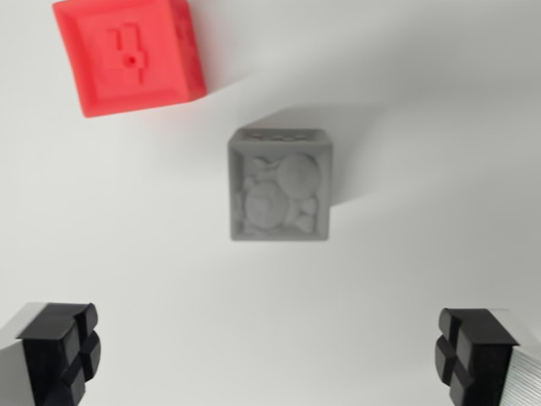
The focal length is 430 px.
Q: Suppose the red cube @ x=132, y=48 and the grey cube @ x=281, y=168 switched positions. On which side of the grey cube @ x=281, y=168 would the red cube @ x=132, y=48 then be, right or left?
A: right
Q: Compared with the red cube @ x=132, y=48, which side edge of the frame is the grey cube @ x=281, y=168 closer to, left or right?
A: right
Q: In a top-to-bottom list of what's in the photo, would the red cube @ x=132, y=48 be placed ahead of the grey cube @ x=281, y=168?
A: yes
